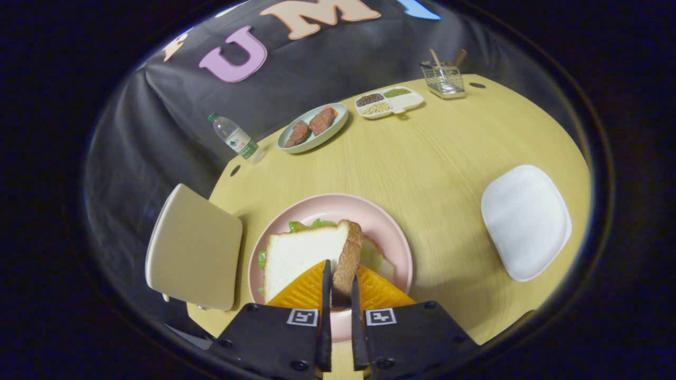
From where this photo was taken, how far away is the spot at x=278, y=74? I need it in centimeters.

46.4 cm, roughly.

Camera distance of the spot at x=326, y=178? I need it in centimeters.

Estimated at 29.2 cm.

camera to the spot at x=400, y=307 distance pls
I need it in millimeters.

Roughly 67 mm.

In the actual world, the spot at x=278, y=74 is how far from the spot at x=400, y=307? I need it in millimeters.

They're about 773 mm apart.

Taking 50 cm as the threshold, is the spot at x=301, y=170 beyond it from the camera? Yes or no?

no

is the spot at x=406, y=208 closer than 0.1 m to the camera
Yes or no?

no

